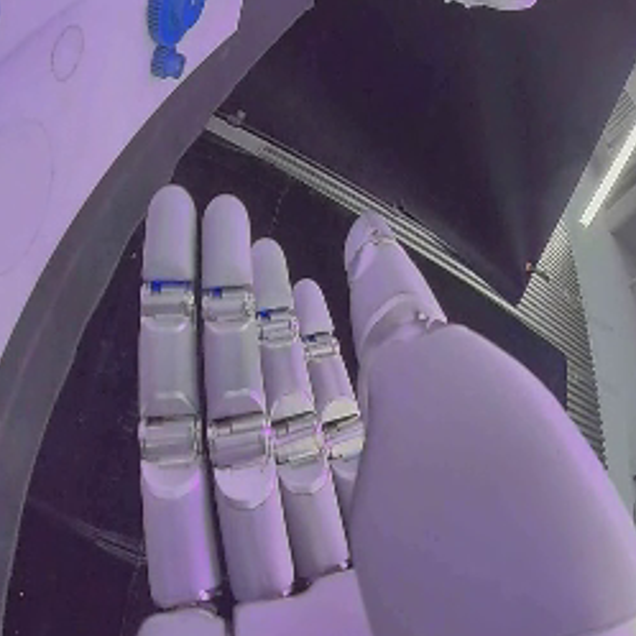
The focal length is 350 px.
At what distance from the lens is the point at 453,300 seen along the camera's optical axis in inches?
37.91

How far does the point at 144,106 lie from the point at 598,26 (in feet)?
4.705

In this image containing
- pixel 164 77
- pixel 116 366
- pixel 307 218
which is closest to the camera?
pixel 164 77

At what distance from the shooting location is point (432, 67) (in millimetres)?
984

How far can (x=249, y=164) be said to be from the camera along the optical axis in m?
0.930

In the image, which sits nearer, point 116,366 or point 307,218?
point 116,366

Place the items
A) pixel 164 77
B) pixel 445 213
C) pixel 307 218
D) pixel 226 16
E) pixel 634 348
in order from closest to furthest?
1. pixel 164 77
2. pixel 226 16
3. pixel 307 218
4. pixel 445 213
5. pixel 634 348

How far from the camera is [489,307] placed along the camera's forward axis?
998 millimetres

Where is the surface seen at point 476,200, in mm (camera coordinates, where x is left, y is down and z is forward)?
(-576, -367, 1175)

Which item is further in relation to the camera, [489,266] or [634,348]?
[634,348]

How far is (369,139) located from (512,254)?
702 millimetres

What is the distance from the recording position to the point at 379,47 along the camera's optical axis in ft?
3.196

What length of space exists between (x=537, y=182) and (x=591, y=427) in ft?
3.107

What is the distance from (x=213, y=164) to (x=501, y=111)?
949mm

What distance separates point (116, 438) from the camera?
2.212ft

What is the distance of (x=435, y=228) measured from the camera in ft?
4.061

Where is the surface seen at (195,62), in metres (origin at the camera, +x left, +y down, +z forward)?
(0.132, -0.201, 0.311)

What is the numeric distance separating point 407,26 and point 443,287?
0.682 meters

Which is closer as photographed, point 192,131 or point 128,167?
point 128,167

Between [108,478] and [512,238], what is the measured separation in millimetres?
1455

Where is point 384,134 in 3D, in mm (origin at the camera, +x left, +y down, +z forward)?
(-202, -499, 1096)

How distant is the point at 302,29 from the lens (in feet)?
3.171

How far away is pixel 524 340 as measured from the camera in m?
1.021
